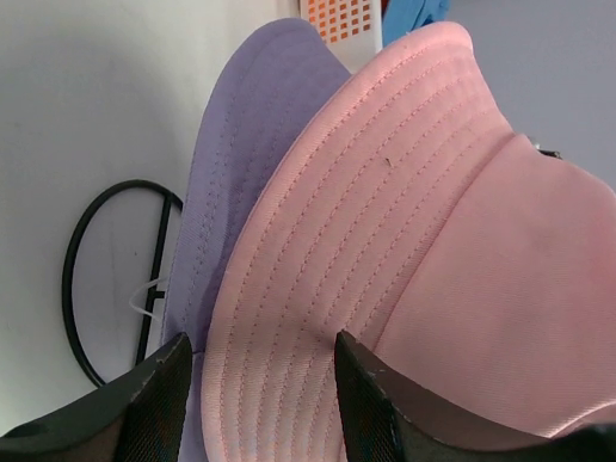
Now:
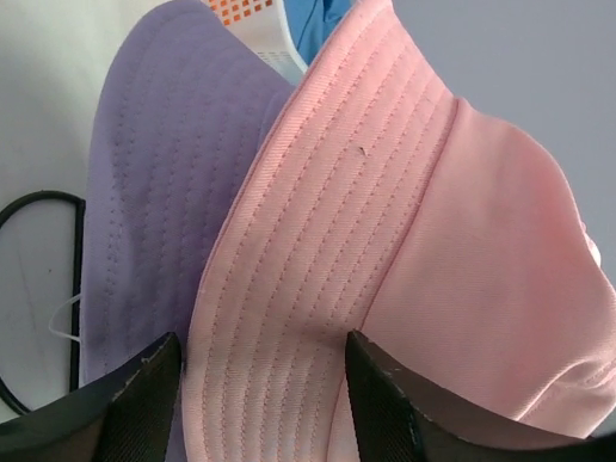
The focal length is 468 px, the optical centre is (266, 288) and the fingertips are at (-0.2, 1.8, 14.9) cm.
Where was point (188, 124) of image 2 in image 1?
[288, 129]
